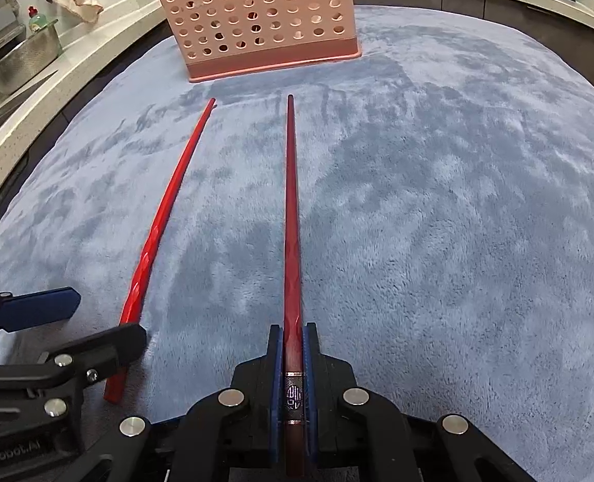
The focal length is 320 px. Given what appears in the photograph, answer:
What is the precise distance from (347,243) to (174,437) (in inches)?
4.36

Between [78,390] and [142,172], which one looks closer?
[78,390]

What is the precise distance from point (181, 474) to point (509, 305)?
134mm

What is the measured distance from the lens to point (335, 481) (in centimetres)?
9.0

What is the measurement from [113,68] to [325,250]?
588 millimetres

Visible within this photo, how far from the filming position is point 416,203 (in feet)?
0.505

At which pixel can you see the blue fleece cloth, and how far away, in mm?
[473,246], 134 mm

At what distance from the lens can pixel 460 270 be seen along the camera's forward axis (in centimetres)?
12.9

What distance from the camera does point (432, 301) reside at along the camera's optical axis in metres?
0.124

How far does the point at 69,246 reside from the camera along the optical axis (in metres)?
0.182

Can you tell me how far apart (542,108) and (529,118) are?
0.030 meters

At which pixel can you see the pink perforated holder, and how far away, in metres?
(262,9), 0.233 metres

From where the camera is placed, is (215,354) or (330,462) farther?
(215,354)

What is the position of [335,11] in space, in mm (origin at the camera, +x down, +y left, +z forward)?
(-210, -35, 234)

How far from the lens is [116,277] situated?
16.0cm

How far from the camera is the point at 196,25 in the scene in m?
0.251

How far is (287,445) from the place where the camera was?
9.4 centimetres

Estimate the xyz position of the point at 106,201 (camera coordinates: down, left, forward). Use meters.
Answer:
(-0.030, 0.138, 0.201)

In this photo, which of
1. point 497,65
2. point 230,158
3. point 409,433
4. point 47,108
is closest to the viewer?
point 409,433

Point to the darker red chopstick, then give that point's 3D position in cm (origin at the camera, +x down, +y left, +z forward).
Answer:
[291, 199], at (-2.2, 0.3, 16.8)
